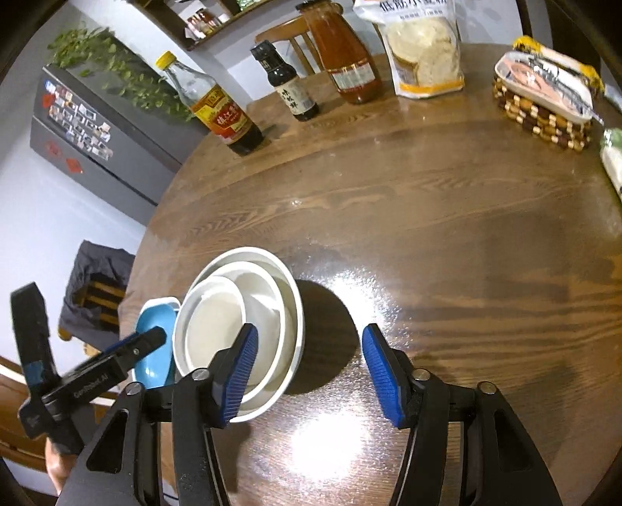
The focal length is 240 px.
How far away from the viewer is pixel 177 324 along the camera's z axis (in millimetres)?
177

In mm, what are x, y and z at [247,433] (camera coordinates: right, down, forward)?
(-61, 165, 188)

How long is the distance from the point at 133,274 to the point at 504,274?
2.189 ft

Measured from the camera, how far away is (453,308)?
0.505ft

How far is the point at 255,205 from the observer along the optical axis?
0.31 metres

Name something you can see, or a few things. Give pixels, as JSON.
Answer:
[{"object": "blue square plate", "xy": [153, 350]}, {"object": "white tray", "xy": [545, 81]}, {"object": "woven mat", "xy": [541, 116]}, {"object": "white round bowls", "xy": [236, 311]}]

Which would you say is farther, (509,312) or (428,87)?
(428,87)

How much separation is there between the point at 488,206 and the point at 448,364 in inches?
5.47

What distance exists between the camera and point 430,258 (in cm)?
17.7

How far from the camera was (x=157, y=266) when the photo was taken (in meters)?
0.40

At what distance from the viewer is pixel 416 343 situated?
15.8cm

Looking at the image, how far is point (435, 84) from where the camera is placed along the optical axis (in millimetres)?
218

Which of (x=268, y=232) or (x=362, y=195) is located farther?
(x=268, y=232)

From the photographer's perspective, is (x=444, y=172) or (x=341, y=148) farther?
(x=341, y=148)

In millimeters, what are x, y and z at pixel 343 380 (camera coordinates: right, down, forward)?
(27, 90, 173)

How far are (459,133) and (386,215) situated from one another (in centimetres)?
14.4

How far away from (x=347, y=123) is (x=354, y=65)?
3.61 inches

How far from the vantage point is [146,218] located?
153.4cm
